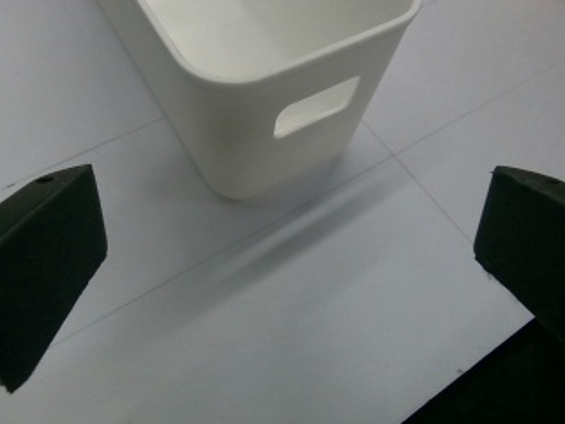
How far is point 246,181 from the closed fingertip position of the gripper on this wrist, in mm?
77

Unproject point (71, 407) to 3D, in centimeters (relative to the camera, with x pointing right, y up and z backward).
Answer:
(-8.9, -8.2, -15.6)

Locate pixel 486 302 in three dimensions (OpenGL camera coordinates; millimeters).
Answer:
(100, -45, -192)

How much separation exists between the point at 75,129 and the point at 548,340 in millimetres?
273

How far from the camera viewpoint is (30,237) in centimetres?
6.4

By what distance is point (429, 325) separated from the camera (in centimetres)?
18.5

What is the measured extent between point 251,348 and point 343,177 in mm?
105

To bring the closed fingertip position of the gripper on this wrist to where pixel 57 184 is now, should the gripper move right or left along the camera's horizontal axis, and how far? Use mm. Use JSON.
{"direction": "left", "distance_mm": 45}

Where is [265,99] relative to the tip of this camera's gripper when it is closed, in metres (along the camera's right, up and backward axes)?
(-0.006, 0.034, -0.024)

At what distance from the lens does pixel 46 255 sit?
6.8 centimetres

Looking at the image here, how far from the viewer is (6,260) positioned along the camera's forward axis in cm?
5.8

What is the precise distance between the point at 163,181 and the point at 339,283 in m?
0.109

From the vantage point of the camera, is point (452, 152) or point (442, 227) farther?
point (452, 152)

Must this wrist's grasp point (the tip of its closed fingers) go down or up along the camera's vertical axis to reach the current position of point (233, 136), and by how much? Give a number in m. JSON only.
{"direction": "up", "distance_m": 0.024}

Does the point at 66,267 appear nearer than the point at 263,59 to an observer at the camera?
Yes

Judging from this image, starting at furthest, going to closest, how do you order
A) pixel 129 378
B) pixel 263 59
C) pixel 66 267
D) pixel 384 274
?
pixel 263 59 → pixel 384 274 → pixel 129 378 → pixel 66 267

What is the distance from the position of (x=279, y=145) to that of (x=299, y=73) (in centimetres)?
4.2

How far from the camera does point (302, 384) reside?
0.552 ft

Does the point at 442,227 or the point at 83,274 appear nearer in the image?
the point at 83,274

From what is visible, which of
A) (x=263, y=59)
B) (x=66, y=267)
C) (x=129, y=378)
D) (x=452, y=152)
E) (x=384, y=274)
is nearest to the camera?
(x=66, y=267)

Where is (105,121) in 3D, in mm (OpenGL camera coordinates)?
(-106, 54, -223)

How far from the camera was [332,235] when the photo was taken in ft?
0.661

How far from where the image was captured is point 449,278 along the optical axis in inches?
7.72

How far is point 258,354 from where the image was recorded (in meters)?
0.173

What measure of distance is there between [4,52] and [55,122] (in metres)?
0.074

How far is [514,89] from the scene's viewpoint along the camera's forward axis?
0.258 metres

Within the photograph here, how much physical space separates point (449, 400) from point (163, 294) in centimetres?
13.8
